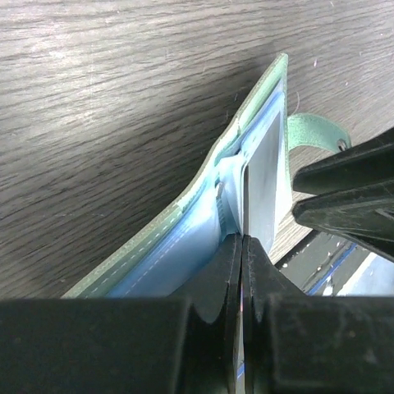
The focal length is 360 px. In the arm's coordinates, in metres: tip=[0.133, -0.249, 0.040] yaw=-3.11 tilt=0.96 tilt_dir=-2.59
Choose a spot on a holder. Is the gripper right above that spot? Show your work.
Holder: at (169, 222)
Where the gripper would land: (190, 220)
Gap right in the picture: about -0.038 m
Gap up in the picture: about 0.028 m
Picture right, in the arm's axes = (cos(yaw), sin(yaw)) = (cos(-3.11), sin(-3.11)) = (-1.000, -0.032)
Picture up, in the arm's axes = (-sin(yaw), cos(yaw)) = (0.032, -1.000)
Move = gap right * picture right + gap up * picture up = -0.038 * (-1.000, -0.032) + 0.028 * (0.032, -1.000) = (0.039, -0.027) m
Goal = tip + move = (0.133, -0.249) + (0.039, -0.027) = (0.172, -0.276) m
Length of the move = sqrt(0.039^2 + (-0.027)^2) = 0.047 m
Lined up (within 0.02 m)? 0.047 >= 0.02, so no
